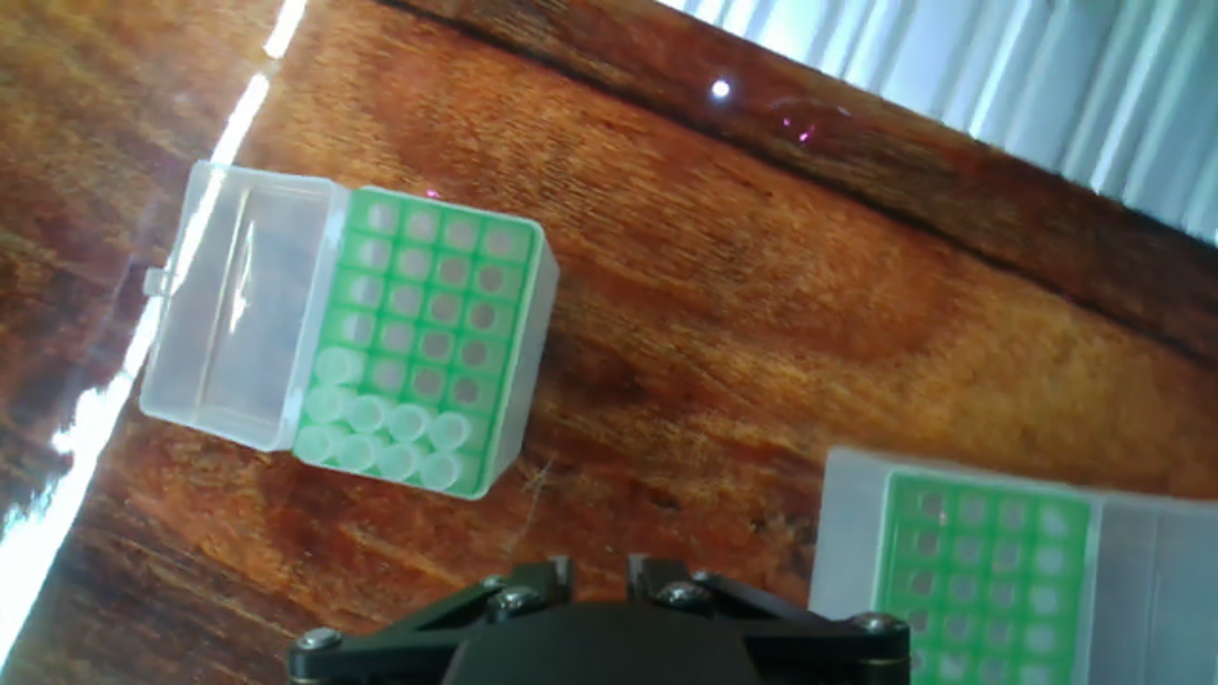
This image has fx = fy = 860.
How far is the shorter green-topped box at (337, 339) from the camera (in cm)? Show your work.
Actual span ≈ 12.2 cm
Edge pixels: (311, 463), (371, 188)
Apparent span = √((371 − 311)² + (463 − 188)²) = 281 px
Depth = focal length × actual span / apparent span = 860 × 12.2 / 281 = 37.3 cm
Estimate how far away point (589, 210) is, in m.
0.514
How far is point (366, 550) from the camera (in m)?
0.509
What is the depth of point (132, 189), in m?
0.514
